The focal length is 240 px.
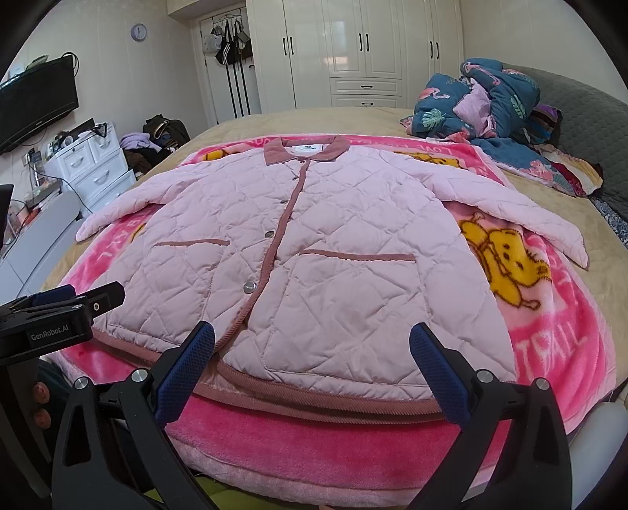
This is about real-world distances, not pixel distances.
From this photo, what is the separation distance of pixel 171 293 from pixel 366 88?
2766mm

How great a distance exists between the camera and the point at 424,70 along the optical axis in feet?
6.04

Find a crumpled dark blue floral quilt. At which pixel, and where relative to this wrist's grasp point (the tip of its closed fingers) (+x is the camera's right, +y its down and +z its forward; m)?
[483,106], offset (0.747, -0.698, 0.562)

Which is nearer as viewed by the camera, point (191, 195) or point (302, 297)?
point (302, 297)

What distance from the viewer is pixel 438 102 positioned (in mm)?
764

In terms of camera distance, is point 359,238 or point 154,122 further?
point 154,122

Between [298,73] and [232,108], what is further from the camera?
[232,108]

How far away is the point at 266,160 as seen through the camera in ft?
1.88

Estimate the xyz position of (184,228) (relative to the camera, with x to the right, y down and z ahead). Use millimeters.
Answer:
(-222, -51, 376)

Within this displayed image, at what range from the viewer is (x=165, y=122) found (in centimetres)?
172.6

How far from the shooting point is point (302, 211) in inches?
15.27

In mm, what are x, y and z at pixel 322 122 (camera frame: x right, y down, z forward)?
(51, -702, 1105)

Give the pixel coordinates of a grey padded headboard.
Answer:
(585, 118)

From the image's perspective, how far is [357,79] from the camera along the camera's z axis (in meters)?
2.06

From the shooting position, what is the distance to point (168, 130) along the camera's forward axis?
1778mm

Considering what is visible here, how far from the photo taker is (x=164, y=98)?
189.8 centimetres

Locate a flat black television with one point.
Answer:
(37, 102)

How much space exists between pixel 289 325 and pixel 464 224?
345 mm

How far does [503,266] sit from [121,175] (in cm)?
199.9

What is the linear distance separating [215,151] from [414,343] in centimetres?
80.5
